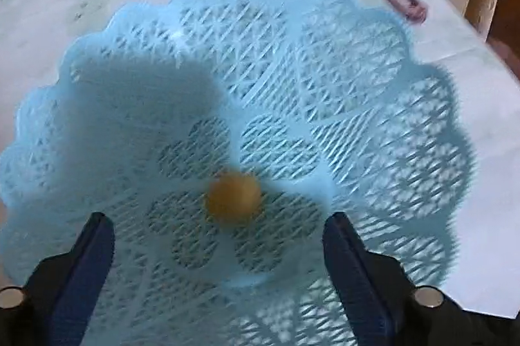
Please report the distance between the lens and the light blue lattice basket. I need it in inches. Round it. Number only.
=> 9
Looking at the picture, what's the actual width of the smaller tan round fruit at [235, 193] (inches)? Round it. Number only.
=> 1
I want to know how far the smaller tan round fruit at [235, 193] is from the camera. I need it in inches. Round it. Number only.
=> 7
